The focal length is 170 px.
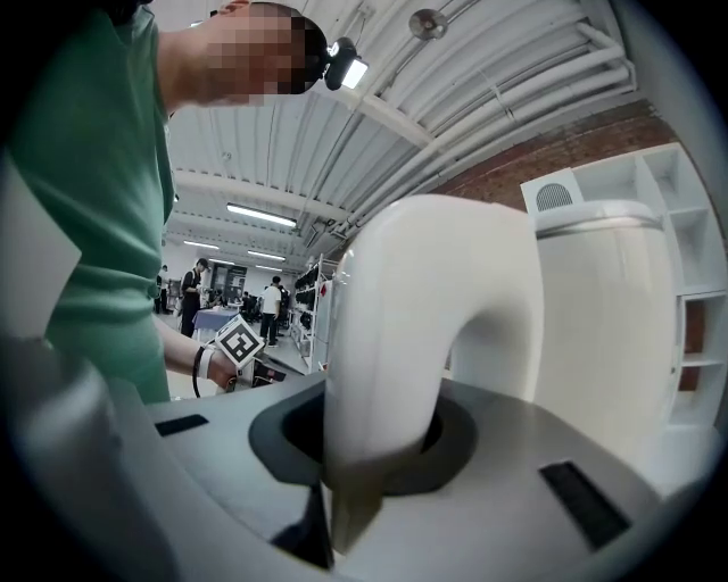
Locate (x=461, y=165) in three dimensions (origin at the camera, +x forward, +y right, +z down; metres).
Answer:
(1.327, 0.907, -1.151)

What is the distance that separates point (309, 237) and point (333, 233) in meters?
0.779

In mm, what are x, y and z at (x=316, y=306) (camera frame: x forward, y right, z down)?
(2600, -773, 328)

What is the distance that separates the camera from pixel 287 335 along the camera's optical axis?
442.7cm

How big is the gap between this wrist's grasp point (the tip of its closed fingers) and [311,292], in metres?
2.950

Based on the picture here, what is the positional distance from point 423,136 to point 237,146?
2262 millimetres

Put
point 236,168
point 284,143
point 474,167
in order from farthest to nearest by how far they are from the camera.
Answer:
1. point 236,168
2. point 284,143
3. point 474,167

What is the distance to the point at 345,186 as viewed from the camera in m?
2.439

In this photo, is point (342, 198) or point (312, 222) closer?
point (342, 198)

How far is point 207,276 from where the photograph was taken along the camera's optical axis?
12.809 ft

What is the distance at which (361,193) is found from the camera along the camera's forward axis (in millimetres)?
2587

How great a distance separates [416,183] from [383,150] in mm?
581

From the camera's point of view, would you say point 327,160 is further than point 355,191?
No

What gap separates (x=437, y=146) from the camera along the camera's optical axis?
3.795 feet

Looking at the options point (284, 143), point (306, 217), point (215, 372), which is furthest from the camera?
point (306, 217)

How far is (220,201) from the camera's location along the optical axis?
8.690 feet

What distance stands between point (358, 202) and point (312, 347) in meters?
2.539

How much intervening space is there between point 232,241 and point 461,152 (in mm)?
5487

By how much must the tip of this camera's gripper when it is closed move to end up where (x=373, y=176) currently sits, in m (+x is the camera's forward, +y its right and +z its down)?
(2.069, 0.107, -1.577)

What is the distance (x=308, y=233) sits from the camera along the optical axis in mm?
3744

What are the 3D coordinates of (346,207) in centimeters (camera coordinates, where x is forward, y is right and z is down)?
(302.5, -37.5, -145.1)

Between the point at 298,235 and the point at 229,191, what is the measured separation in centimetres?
208.4

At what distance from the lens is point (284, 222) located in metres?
2.824

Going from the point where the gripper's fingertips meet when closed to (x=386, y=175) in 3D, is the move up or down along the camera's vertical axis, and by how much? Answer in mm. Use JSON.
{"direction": "up", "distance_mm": 1566}

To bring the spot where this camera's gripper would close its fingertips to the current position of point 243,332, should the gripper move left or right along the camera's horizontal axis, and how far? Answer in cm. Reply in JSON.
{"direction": "left", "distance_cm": 21.2}

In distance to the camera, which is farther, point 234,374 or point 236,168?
point 236,168

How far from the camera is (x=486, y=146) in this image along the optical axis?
3.442 ft
